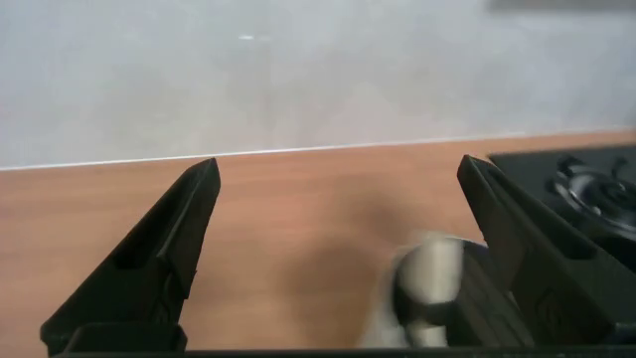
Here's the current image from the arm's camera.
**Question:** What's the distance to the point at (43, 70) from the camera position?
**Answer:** ~53.3 centimeters

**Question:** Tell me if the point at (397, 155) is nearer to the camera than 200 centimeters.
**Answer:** yes

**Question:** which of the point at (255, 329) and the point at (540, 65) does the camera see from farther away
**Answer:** the point at (540, 65)

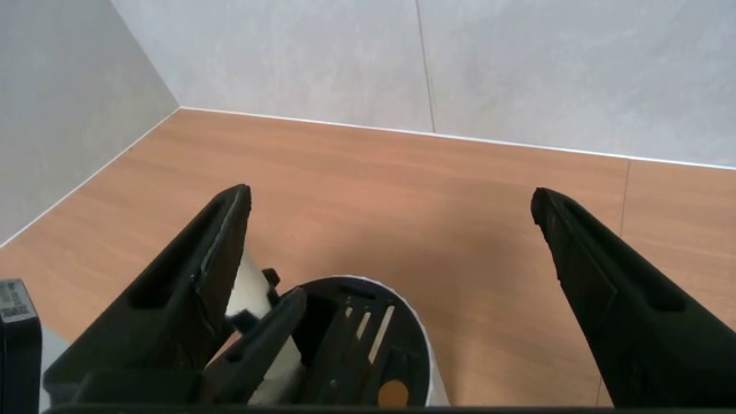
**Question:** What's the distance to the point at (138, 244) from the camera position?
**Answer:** ~73.1 centimeters

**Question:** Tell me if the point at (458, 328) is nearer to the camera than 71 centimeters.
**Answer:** yes

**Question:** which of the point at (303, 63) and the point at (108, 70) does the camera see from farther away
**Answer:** the point at (108, 70)

